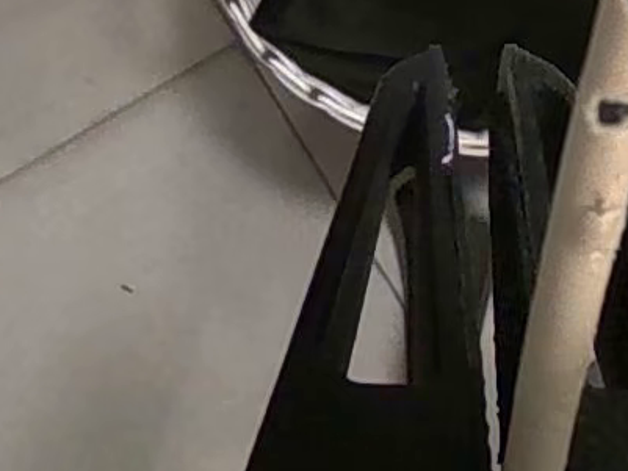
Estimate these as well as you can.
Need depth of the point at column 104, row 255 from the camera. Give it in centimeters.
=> Close to 95.0 cm.
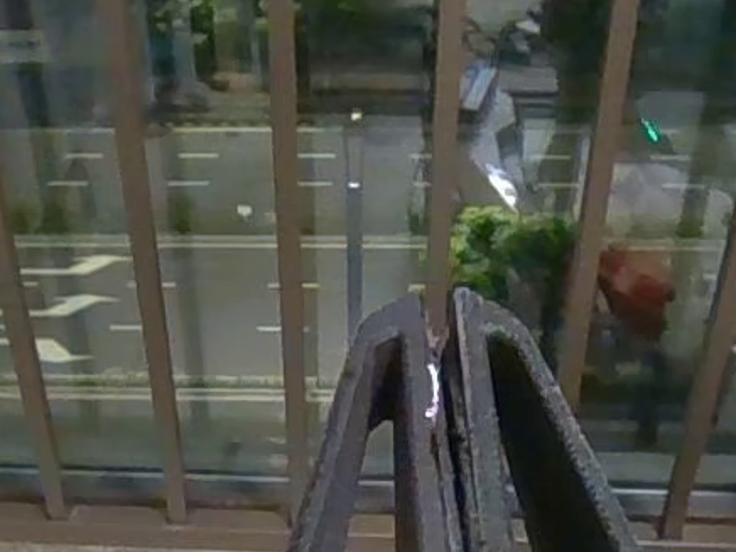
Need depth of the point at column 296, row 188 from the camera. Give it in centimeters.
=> Close to 91.4 cm.
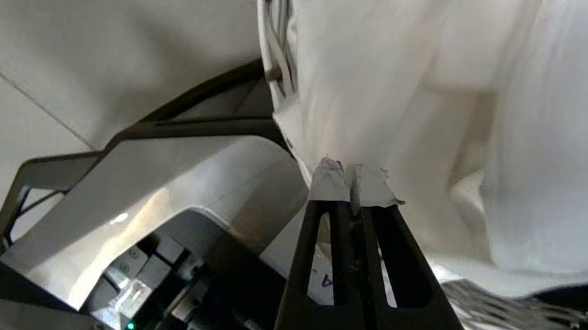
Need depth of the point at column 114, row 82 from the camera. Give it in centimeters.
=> Close to 65.5 cm.
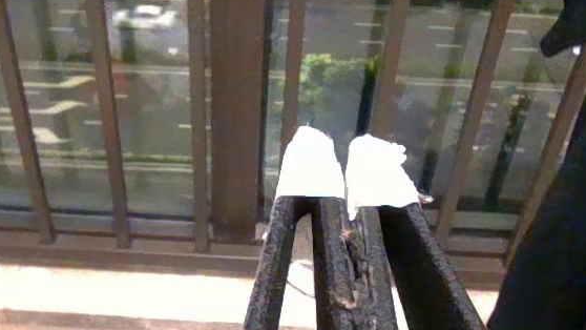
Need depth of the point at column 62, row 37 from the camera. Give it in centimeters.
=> Close to 90.7 cm.
